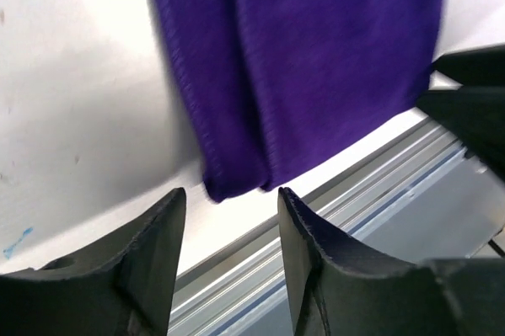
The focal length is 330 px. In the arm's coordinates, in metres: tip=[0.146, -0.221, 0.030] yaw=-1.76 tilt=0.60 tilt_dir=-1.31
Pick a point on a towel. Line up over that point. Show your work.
Towel: pixel (238, 172)
Spot straight below the gripper: (226, 182)
Offset right in the picture ≈ 0.008 m
Offset up in the picture ≈ 0.002 m
Picture right, in the arm's axes = (cos(yaw), sin(yaw)) = (cos(-1.76), sin(-1.76)) = (-0.188, -0.982)
Picture up, in the arm's axes = (-sin(yaw), cos(yaw)) = (0.982, -0.188)
Move = offset right · picture right + offset up · picture up = 0.008 · (-0.188, -0.982) + 0.002 · (0.982, -0.188) = (0.000, -0.008) m
Goal = tip + move = (0.146, -0.221) + (0.000, -0.008) = (0.146, -0.229) m
Length of the move = √(0.000² + (-0.008)²) = 0.008 m
Lined up before moving (within 0.02 m)? 0.008 < 0.02, so yes
